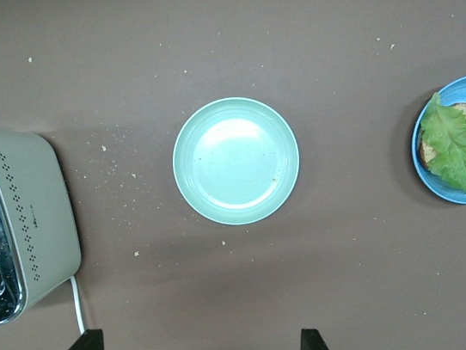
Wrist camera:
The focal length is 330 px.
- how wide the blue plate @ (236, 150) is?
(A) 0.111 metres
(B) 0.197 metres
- (B) 0.197 metres
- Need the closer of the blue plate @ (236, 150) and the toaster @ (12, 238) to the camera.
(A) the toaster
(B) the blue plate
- (A) the toaster
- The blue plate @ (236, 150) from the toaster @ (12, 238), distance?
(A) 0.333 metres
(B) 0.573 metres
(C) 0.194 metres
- (A) 0.333 metres
